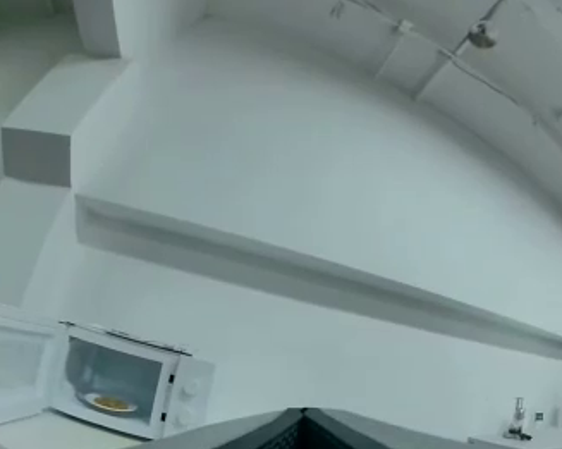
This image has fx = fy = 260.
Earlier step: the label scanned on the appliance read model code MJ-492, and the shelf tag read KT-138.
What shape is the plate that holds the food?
Round
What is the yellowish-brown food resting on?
A plate
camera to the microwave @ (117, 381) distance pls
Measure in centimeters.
74.3 cm.
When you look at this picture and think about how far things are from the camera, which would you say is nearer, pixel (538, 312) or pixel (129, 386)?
Pixel (129, 386).
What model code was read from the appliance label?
MJ-492
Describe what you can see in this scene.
The view is of a mostly white room with a long ledge running across the wall and pipes along the ceiling. At the lower left, a white microwave stands open with a plate inside it. A metal faucet is visible at the lower right, and part of a dark gripper shows at the bottom edge.
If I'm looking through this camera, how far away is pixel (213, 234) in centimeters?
105.6 cm.
